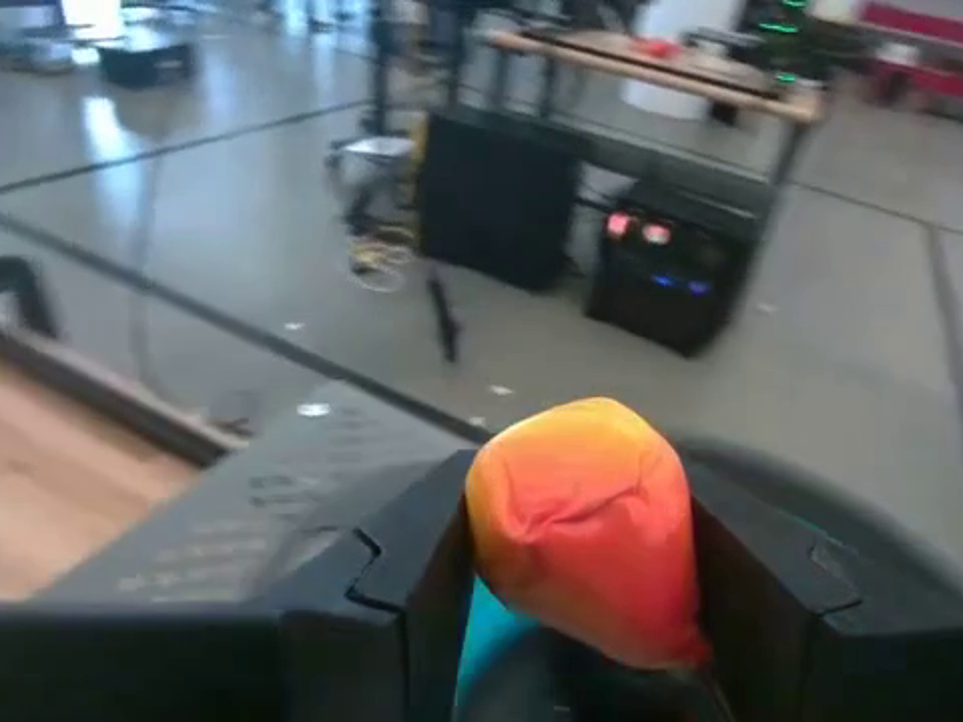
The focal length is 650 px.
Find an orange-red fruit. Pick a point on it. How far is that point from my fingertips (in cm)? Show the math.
Where the fingertips would meet: pixel (579, 475), depth ≈ 10.9 cm
Orange-red fruit: pixel (584, 524), depth ≈ 7.8 cm
Forward = object depth - fingertip depth = 7.8 - 10.9 = -3.1 cm
Right of the fingertips ≈ -0.2 cm
Down from the fingertips ≈ 0.1 cm
Straight-line distance = √(forward² + right² + down²) = √((-3.1)² + (-0.2)² + 0.1²) = 3.1 cm
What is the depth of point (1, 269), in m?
0.595
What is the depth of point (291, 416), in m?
0.333
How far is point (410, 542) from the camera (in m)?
0.072
